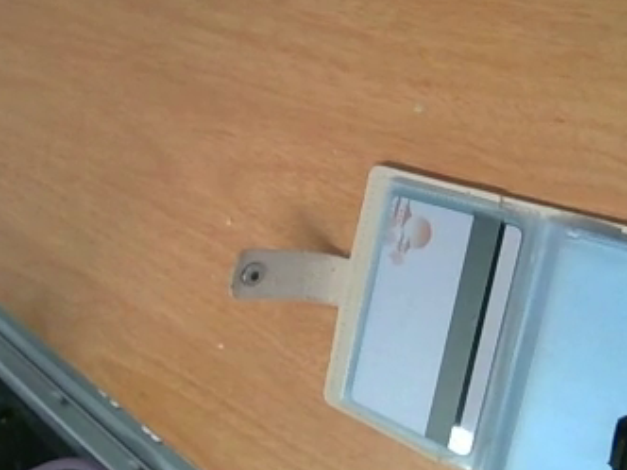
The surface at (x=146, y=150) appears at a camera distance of 0.403 m.
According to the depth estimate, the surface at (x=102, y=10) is 0.429 m from the camera.
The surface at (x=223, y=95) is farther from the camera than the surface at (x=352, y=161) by 0.048 m.
